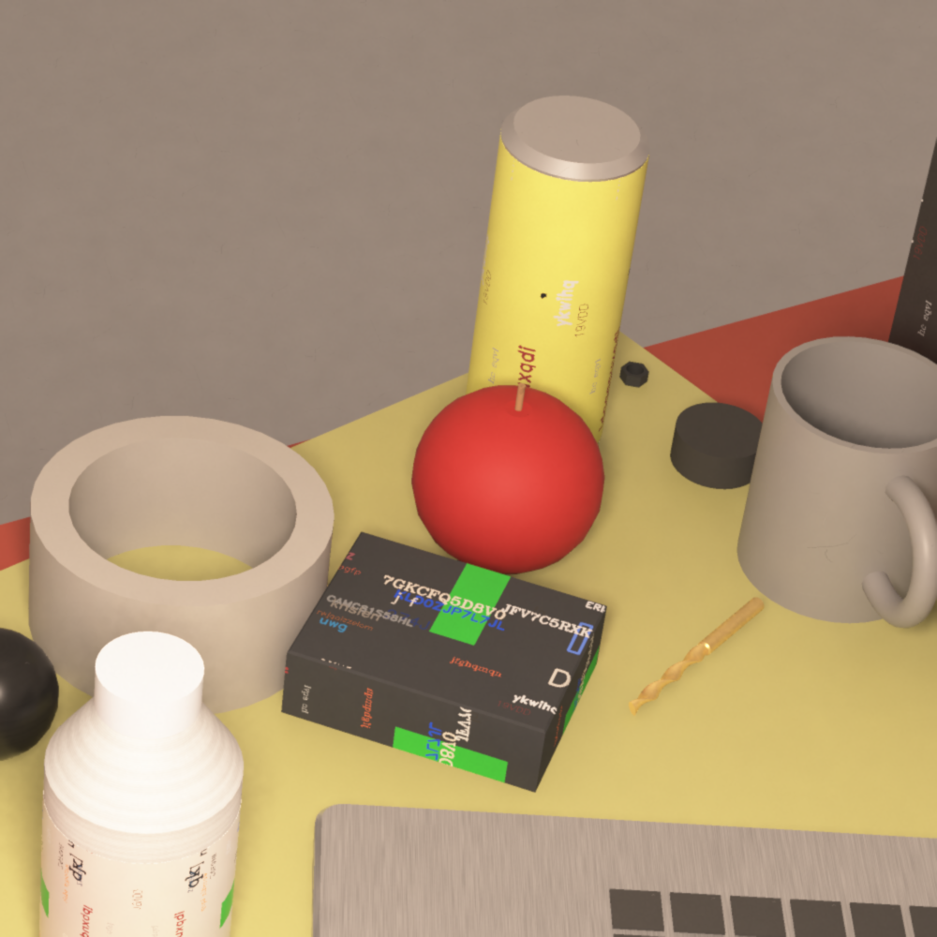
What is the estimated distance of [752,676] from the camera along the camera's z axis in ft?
3.383

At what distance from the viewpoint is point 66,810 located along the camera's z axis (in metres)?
0.831

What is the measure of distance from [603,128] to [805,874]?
0.909 feet

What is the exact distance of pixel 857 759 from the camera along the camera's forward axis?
3.291 ft

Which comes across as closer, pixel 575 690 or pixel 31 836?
pixel 31 836

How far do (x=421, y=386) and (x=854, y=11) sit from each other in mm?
892

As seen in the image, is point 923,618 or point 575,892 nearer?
point 575,892

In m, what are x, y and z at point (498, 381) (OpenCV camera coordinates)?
(0.011, -0.032, 1.089)

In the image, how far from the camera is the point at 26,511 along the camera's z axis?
2.431 m

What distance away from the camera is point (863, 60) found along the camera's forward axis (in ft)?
10.408

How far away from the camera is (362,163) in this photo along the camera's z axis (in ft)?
9.527

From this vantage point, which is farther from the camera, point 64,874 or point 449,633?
point 449,633

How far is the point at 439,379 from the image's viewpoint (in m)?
2.637

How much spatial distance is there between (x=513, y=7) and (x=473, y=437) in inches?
86.96

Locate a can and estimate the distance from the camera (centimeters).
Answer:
(559,251), 104.7 centimeters

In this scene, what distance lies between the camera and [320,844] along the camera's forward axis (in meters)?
0.928

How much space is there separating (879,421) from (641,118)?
1976 mm

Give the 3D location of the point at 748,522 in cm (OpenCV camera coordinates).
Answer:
(10.0, 1.9, 106.7)
